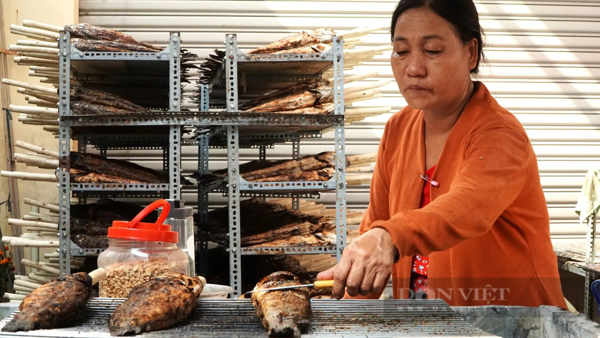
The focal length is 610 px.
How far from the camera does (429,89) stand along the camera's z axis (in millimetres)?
2169

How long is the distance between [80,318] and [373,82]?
13.5ft

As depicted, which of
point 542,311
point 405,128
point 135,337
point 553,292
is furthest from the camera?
point 405,128

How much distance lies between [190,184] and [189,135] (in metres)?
1.03

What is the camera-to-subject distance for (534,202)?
212 cm

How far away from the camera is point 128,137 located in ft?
16.8

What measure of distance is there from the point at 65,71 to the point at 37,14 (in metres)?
2.28

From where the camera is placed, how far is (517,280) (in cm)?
209

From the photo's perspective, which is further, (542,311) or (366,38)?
(366,38)

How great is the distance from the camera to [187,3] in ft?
20.5

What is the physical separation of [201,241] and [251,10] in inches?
103

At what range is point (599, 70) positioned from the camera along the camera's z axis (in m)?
6.78

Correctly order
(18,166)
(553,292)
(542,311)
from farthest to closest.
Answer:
(18,166)
(553,292)
(542,311)

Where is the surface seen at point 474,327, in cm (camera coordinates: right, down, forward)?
(43, 39, 150)

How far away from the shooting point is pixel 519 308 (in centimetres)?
168

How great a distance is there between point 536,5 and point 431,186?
5263 millimetres

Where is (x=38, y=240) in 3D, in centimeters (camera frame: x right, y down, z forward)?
(-208, 56, 484)

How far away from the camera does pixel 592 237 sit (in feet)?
15.5

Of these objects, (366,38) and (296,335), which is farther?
(366,38)

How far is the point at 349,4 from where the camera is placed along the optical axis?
6433 millimetres

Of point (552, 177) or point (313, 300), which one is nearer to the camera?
point (313, 300)

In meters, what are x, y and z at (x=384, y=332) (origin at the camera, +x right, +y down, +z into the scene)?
(0.20, 0.39, 1.46)

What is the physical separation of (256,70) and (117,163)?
1.28 m
